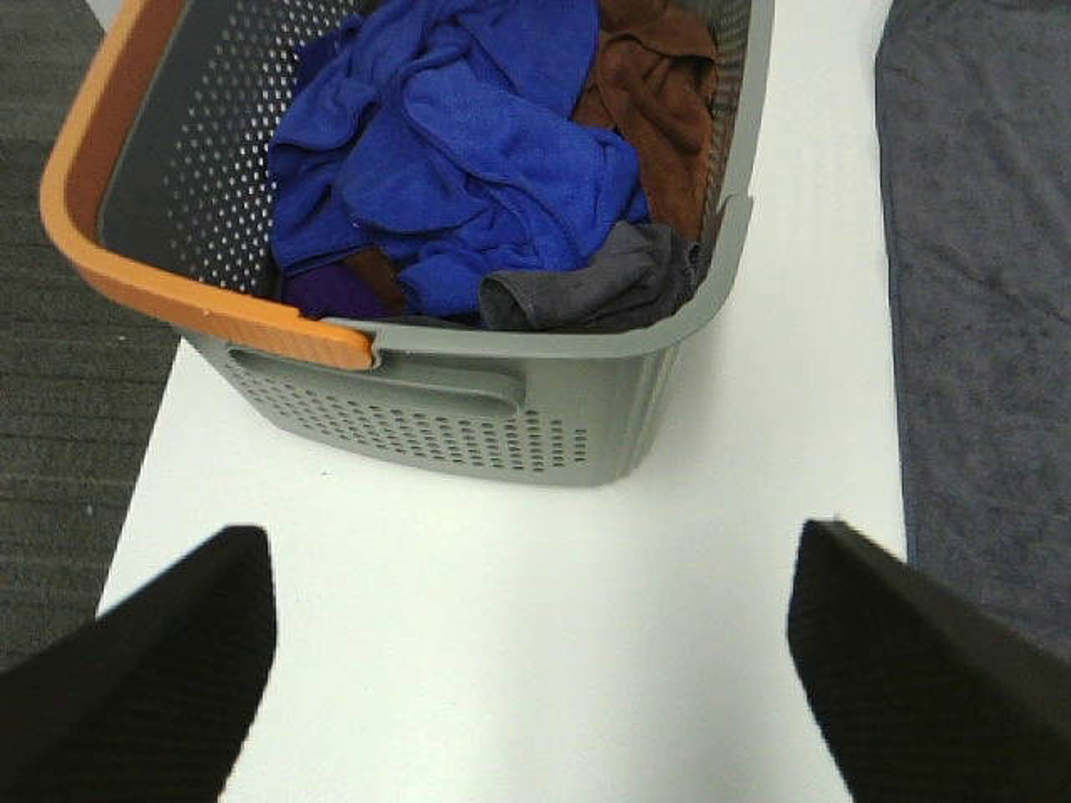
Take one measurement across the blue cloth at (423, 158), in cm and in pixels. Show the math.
Actual size: about 20.8 cm
Edge pixels: (270, 158), (636, 158)
Apparent size = 636 - 270 = 366 px
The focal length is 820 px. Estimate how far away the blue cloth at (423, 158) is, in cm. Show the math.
Depth = focal length * actual size / apparent size = 820 * 20.8 / 366 = 46.6 cm
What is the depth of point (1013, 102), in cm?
55.7
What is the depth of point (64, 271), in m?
1.320
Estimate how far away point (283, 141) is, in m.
0.465
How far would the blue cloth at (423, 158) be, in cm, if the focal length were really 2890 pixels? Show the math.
Depth = focal length * actual size / apparent size = 2890 * 20.8 / 366 = 164.2 cm
